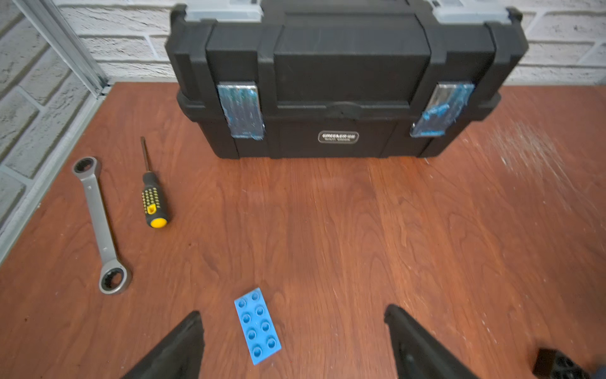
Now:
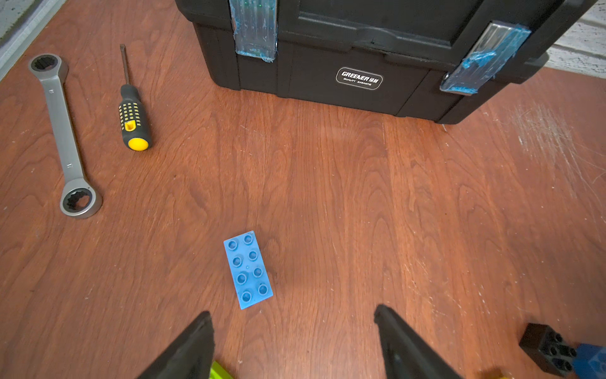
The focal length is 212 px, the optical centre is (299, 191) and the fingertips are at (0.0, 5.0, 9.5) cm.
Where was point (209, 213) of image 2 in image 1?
[221, 275]
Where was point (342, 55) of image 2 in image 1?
[319, 124]
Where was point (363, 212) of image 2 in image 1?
[358, 254]
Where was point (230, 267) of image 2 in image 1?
[241, 325]
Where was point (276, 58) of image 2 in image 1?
[265, 135]
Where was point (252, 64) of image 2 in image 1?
[246, 141]
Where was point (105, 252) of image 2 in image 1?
[136, 323]
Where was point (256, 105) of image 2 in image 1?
[254, 169]
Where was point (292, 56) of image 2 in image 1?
[278, 130]
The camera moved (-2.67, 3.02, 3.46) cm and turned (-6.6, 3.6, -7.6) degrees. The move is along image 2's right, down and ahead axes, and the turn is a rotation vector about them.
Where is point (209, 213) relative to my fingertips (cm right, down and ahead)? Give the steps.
In image 1: (221, 275)
Lens distortion: small, but non-square pixels can throw off triangulation
Estimated depth ≈ 23.8 cm
Right of the camera ≈ -10.1 cm
Down from the camera ≈ 2.3 cm
Offset = (right, down, depth) − fingertips = (-10.1, 2.3, 23.8) − (0.0, 5.0, 9.5) = (-10.1, -2.7, 14.3) cm
Between the fingers? no
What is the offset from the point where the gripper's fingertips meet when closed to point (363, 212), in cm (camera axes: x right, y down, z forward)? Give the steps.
In image 1: (358, 254)
Lens distortion: small
Corrected for the turn = (358, 254) rotated by (6.6, -3.6, 7.6) degrees = (336, 234)
Shift in x = 336 − 363 = -27 px
Pixels from centre = 336 − 299 = 37 px
Depth = (focal length × move right − pixels from centre × move ahead) ÷ shift = (212 × (-2.67) − 37 × 3.46) ÷ (-27) = (-566.04 − 128.02) ÷ (-27) = -694.06 ÷ (-27) = 25.7 cm
Right of the camera ≈ 7.7 cm
Down from the camera ≈ 2.4 cm
Offset = (right, down, depth) − fingertips = (7.7, 2.4, 25.7) − (0.0, 5.0, 9.5) = (7.7, -2.6, 16.2) cm
Between the fingers? no
